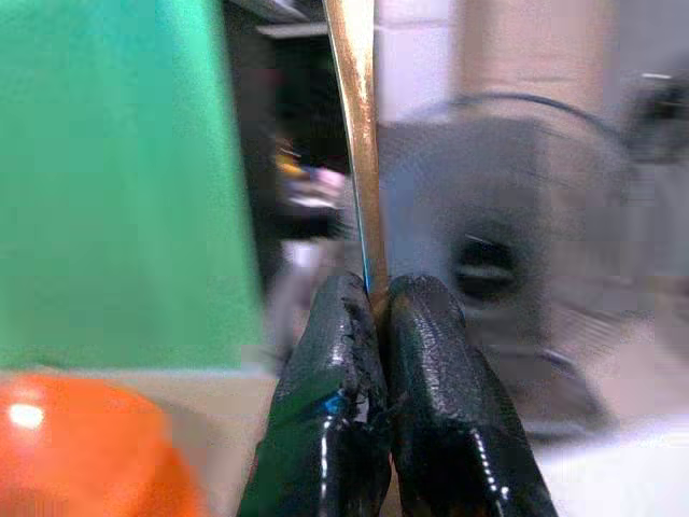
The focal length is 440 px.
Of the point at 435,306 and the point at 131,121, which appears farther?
the point at 131,121

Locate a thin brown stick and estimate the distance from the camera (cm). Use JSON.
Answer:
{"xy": [354, 141], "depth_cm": 9.1}

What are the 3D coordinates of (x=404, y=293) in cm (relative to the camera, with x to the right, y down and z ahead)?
(1.2, 0.7, 8.4)

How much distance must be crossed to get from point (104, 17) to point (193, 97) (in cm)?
8.2

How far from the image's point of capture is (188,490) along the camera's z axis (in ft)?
1.02

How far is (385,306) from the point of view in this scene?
8.9 cm

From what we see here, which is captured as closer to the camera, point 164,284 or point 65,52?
point 65,52

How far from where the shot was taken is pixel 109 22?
33.1cm

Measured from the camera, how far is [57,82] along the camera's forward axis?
35.1cm

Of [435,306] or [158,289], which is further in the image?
[158,289]

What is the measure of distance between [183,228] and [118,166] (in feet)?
0.24

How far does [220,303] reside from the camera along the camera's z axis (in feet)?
1.38

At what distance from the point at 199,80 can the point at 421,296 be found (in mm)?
320

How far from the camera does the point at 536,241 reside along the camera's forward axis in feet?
2.04

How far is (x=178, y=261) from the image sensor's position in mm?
404

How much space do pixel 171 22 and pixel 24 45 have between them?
0.392 feet

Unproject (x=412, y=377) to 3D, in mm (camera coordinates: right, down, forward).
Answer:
(10, 18, 66)

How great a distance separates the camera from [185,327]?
1.429ft
